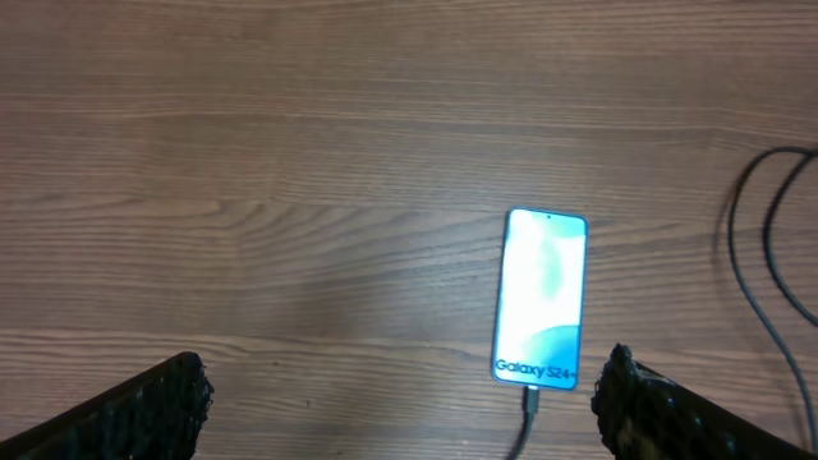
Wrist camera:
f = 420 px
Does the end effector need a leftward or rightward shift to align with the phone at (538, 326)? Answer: Right!
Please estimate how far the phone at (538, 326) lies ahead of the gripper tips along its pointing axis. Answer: That'd be 22.6 cm.
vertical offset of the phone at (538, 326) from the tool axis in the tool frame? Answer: Move 16.9 cm down.
